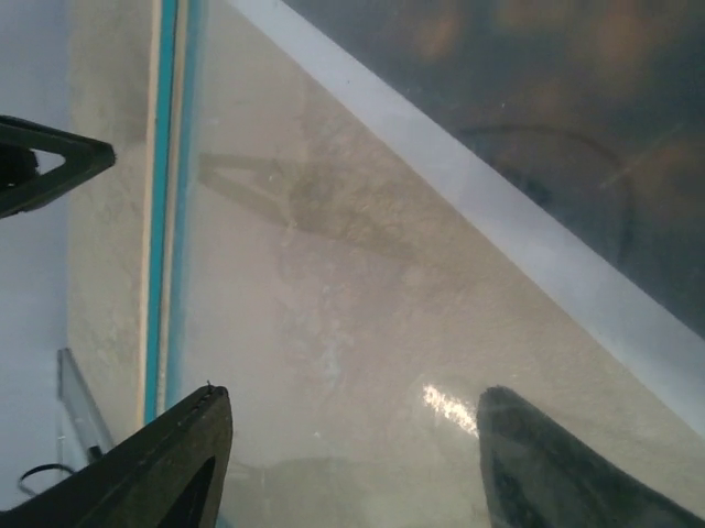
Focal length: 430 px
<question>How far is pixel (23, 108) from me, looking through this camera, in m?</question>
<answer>0.531 m</answer>
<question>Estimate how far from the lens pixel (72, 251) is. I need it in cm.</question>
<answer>54.9 cm</answer>
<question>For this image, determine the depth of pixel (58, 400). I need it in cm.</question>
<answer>69.2 cm</answer>
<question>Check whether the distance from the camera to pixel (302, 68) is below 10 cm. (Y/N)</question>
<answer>N</answer>
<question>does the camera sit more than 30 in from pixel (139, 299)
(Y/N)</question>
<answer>N</answer>
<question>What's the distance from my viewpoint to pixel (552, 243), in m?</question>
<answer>0.115 m</answer>
